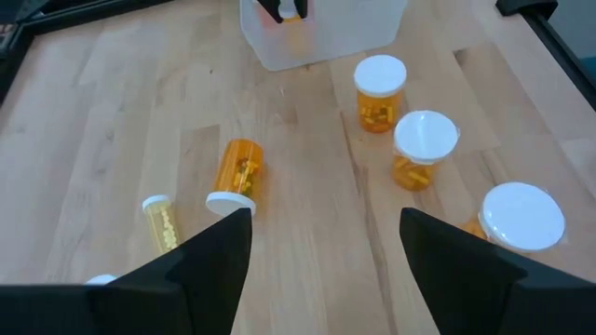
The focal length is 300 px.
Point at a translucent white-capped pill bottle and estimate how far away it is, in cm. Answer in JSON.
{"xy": [426, 133], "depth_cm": 22.6}
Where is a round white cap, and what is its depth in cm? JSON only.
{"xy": [379, 73], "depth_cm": 26.2}
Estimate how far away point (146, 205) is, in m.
0.290
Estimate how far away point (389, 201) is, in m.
0.275
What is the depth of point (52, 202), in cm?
34.4
